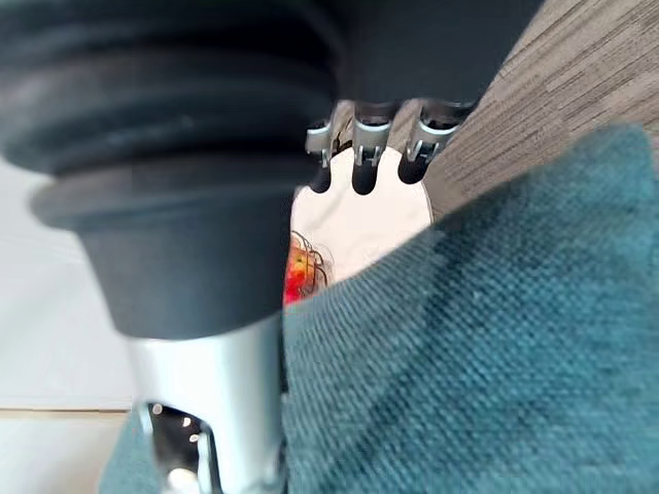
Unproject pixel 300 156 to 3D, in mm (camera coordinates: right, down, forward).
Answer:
(-4, -21, 64)

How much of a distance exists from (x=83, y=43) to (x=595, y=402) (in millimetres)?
119

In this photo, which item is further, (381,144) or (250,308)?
(381,144)

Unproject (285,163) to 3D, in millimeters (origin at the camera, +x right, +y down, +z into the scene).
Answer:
(-7, -19, 62)

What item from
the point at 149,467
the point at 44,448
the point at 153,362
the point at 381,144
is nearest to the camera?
the point at 153,362

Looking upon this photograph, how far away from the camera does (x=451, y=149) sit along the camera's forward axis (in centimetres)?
83.5

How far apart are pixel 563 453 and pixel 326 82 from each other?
0.099 meters

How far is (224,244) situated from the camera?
0.203 ft

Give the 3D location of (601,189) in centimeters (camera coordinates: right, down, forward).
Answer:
(8.6, -2.1, 9.4)

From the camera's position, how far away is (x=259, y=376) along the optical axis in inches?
2.93

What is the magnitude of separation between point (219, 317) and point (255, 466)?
4.0 centimetres

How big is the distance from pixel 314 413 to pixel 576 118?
787 millimetres

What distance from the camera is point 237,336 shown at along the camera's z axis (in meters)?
0.069

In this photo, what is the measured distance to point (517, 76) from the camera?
73.9cm

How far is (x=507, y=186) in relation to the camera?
10.4cm

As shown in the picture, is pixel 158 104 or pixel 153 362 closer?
pixel 158 104

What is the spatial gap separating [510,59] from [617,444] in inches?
38.46

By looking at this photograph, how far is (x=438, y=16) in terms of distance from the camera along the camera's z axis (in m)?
0.065

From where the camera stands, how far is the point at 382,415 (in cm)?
8.3

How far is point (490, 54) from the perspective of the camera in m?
0.081

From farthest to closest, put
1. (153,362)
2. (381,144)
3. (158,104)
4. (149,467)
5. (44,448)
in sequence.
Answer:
(44,448) > (381,144) > (149,467) > (153,362) > (158,104)

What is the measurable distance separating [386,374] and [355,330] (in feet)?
0.054
